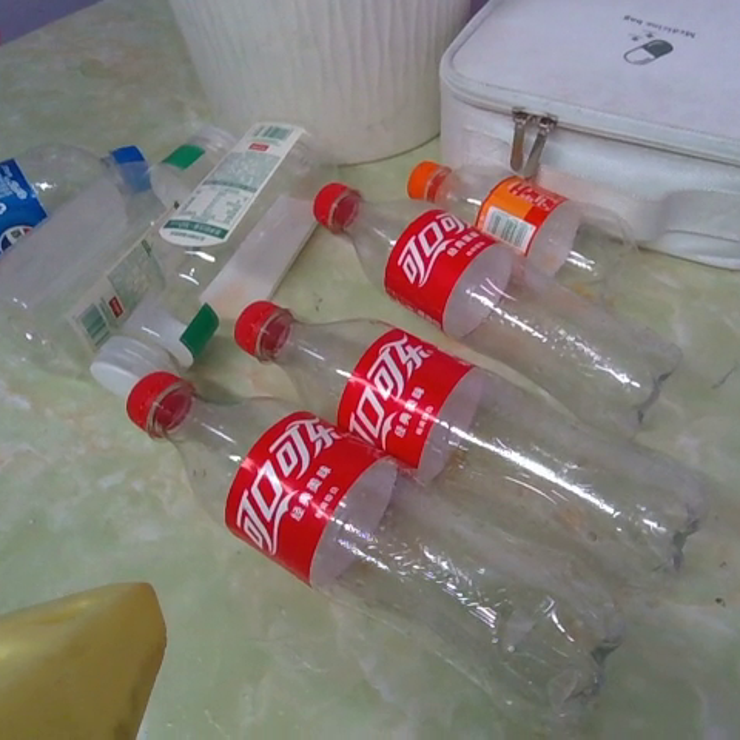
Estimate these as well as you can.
Should a centred tool travel away from or towards the right side of the frame to grab the white case located at 703,111?
towards
If the gripper swept sideways toward the blue cap located at 128,158, which of its sides, left or right, would the gripper reach last, as seen from the camera?
left
If the gripper swept sideways toward the blue cap located at 128,158, which of its sides, left or right, would the gripper reach last, as seen from the camera?
left
